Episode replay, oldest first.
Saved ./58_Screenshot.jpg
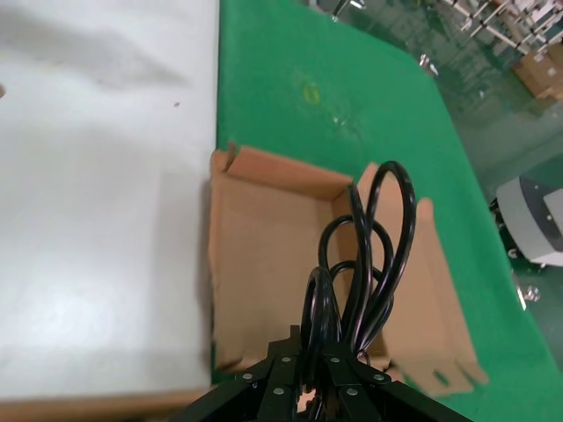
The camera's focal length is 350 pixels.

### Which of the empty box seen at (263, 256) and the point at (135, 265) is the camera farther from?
Farther: the empty box seen at (263, 256)

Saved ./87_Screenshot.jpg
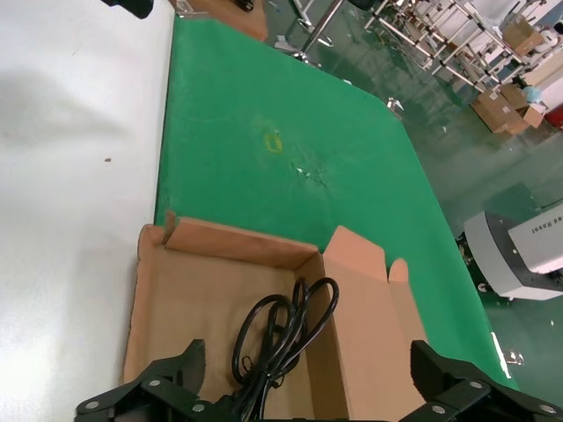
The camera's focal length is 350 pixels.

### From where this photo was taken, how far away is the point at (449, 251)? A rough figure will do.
I'd say 678 millimetres.

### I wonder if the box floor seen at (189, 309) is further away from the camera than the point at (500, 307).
No

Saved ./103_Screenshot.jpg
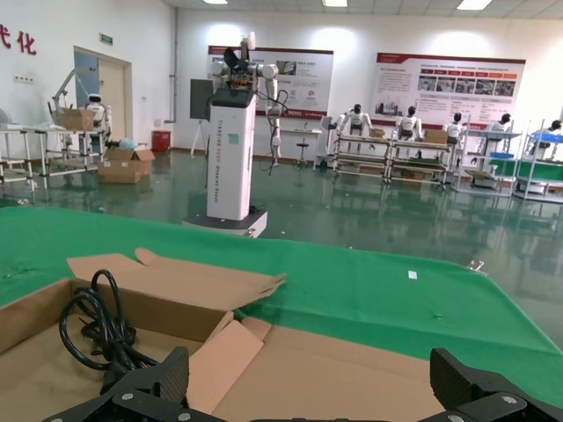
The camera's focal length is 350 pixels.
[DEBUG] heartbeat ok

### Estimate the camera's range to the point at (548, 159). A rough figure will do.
I'd estimate 4999 millimetres.

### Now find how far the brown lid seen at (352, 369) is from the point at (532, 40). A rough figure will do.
Somewhere around 7297 millimetres.

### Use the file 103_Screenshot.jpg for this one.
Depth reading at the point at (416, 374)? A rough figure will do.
Roughly 410 millimetres.

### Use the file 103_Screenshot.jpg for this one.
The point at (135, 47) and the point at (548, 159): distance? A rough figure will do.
Around 7045 millimetres, point to point.

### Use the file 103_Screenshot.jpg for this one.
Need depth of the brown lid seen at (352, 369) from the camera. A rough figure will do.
The camera is 408 millimetres from the brown lid seen at (352, 369).

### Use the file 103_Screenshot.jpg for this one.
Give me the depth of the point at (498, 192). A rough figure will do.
The depth is 5470 millimetres.

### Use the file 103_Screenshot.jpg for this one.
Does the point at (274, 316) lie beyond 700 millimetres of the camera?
No

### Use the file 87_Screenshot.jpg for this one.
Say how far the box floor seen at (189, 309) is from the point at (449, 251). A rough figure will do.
The distance is about 537 millimetres.

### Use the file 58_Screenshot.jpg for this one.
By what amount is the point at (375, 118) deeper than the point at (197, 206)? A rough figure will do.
Roughly 275 millimetres farther from the camera.

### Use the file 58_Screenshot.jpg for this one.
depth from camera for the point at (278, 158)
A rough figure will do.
Close to 435 millimetres.

